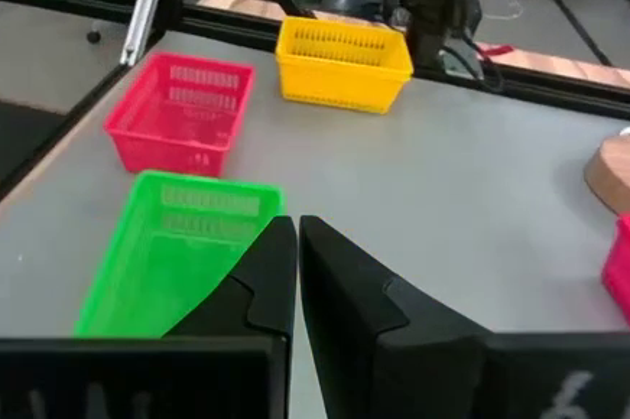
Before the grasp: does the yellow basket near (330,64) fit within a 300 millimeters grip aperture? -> Yes
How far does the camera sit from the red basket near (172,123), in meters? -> 0.504 meters
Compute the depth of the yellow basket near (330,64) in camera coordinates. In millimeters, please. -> 515 millimeters
